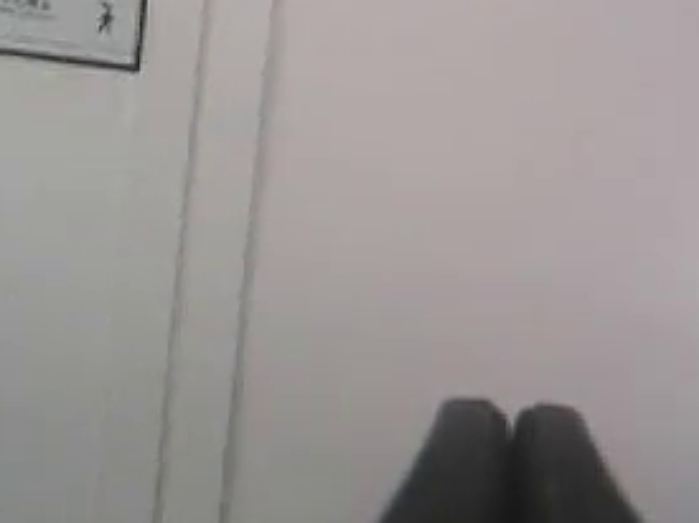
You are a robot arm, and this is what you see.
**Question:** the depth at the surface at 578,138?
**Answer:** Depth: 105 cm.

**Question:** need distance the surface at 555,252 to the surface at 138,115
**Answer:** ~37 cm

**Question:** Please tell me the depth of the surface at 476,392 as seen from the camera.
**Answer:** 109 cm or so.

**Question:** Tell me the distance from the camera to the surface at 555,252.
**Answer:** The camera is 107 cm from the surface at 555,252.

